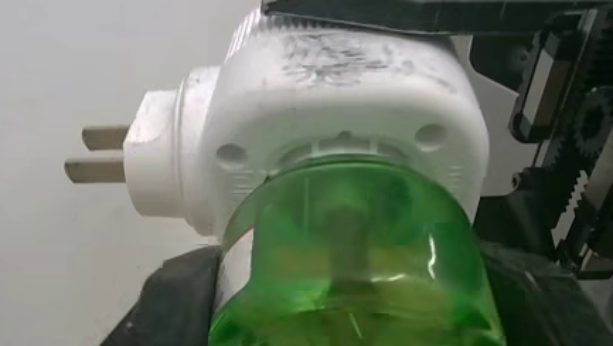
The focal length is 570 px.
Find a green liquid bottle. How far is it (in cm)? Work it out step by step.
Position in the image: (357, 335)
Edges: (217, 301), (491, 301)
Size in the image = 491 - 217 = 274 px
Actual size ~ 3.5 cm
Depth = focal length * actual size / size in the image = 570 * 3.5 / 274 = 7.3 cm
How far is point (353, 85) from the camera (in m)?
0.083
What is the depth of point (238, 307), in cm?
7.1
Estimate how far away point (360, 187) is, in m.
0.077
